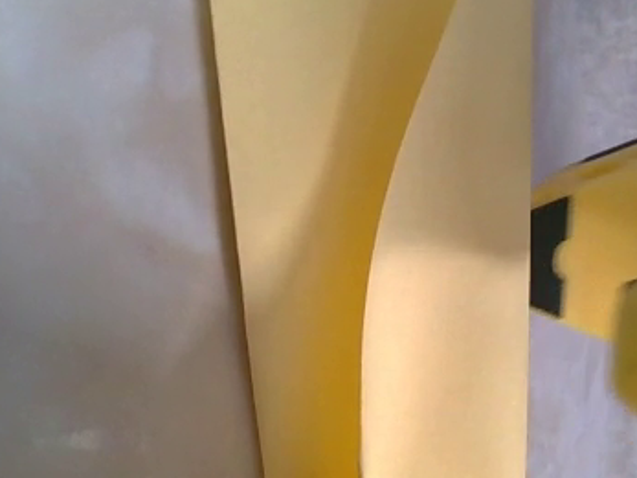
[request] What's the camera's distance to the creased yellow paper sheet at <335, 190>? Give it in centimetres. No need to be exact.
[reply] 11cm
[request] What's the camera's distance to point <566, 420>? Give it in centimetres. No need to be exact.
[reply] 20cm
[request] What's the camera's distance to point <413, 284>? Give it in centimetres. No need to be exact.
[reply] 12cm
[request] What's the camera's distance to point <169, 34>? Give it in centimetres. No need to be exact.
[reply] 8cm
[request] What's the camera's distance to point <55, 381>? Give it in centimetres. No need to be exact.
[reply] 7cm
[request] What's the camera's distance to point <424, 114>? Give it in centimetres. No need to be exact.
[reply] 12cm
